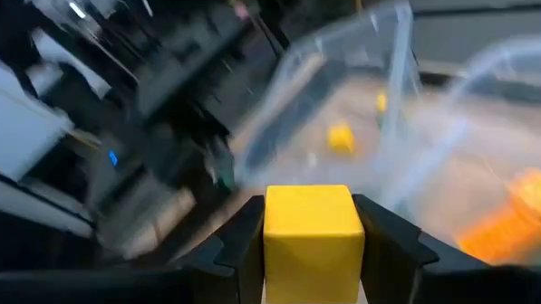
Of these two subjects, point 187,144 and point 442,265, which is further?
point 187,144

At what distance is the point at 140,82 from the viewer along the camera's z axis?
1119 mm

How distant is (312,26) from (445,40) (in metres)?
1.518

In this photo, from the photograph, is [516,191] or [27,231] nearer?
[516,191]

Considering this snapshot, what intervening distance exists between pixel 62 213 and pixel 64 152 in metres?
0.509

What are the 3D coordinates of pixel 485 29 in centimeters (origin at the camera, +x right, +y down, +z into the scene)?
(121.2, -69.4, 160.2)

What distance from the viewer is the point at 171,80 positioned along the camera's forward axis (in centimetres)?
86.4

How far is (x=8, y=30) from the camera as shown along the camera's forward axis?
1.079 feet

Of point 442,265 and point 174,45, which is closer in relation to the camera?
point 442,265

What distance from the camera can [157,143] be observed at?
50.4 cm

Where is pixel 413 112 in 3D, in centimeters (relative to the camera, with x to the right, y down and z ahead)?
(21.4, -5.9, 43.1)

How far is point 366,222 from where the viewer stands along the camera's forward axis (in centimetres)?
8.4

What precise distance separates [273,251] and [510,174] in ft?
1.087

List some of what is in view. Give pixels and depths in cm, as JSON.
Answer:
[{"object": "small block", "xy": [313, 240], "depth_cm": 8.2}]

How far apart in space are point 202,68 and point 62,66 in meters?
0.364

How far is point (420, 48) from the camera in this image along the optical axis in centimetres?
183.3

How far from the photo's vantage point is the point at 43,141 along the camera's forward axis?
2.428 meters

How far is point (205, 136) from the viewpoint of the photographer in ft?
3.104
